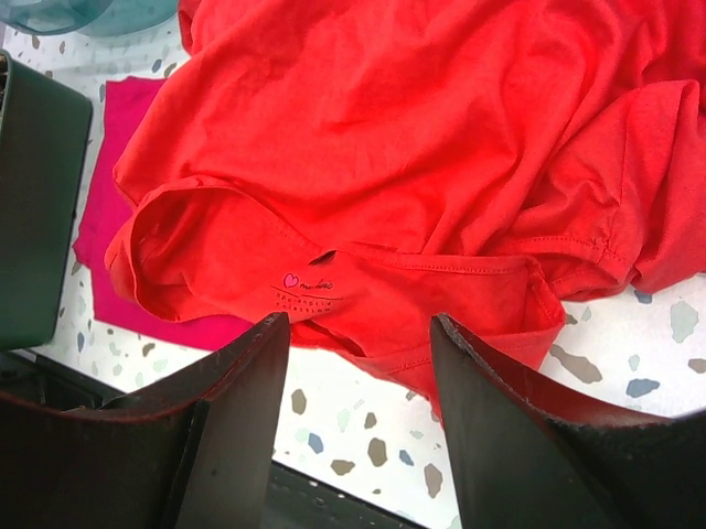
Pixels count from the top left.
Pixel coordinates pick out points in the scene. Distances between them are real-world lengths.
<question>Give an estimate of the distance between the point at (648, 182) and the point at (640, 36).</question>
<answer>2.7 in.</answer>
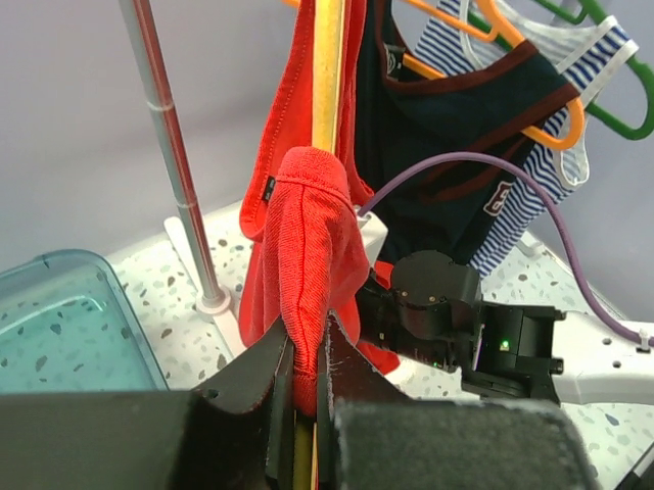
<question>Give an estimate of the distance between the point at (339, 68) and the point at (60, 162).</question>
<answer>22.8 in.</answer>
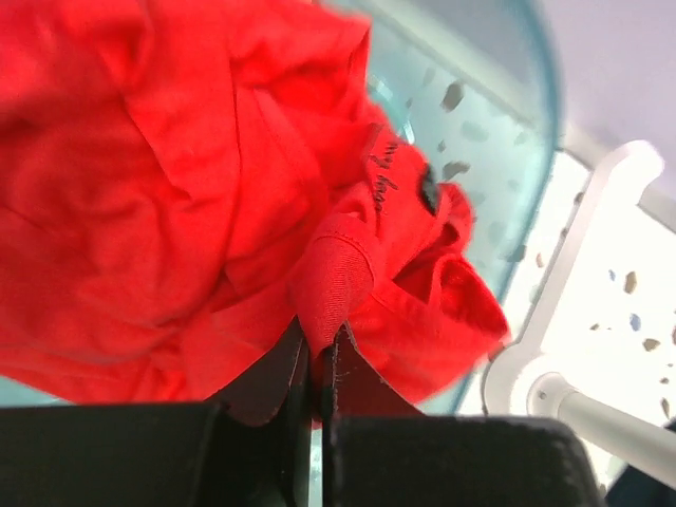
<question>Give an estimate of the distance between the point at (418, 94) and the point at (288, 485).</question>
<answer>9.5 in.</answer>
